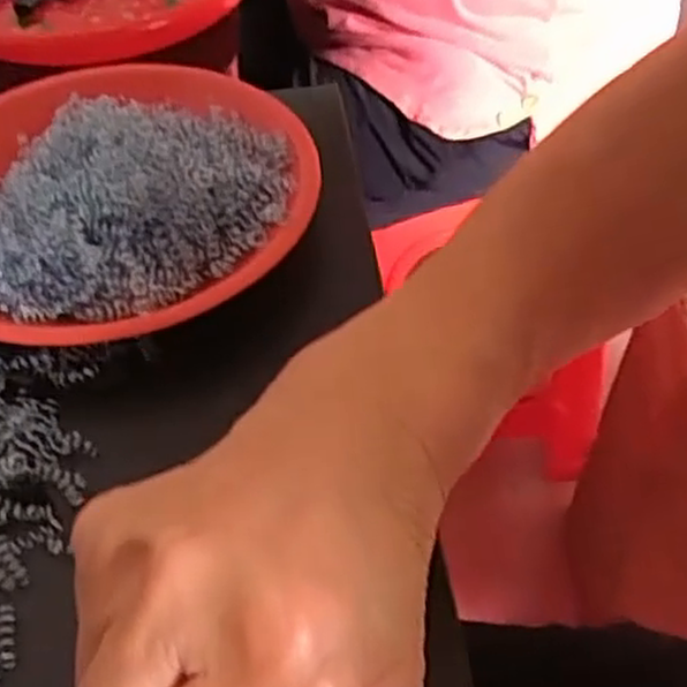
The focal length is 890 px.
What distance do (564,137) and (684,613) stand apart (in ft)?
2.126

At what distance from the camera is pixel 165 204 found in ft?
1.235

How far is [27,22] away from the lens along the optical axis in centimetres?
55.8

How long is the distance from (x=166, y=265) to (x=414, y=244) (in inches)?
22.95

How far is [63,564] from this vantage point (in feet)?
0.987

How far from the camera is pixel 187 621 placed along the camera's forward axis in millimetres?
171

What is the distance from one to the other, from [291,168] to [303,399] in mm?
198

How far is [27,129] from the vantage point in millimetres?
451

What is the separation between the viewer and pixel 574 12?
784 mm

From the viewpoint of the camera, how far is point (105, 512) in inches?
8.00

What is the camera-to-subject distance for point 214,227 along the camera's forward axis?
0.390 metres

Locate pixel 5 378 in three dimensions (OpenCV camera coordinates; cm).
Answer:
(-13.6, 1.4, 34.5)

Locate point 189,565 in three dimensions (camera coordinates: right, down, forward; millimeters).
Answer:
(-31, 44, 174)

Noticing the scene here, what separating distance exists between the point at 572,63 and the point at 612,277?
0.579 meters

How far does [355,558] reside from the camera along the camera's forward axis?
19.3 centimetres

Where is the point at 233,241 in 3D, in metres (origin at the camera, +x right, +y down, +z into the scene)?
(-0.050, -0.045, 0.390)
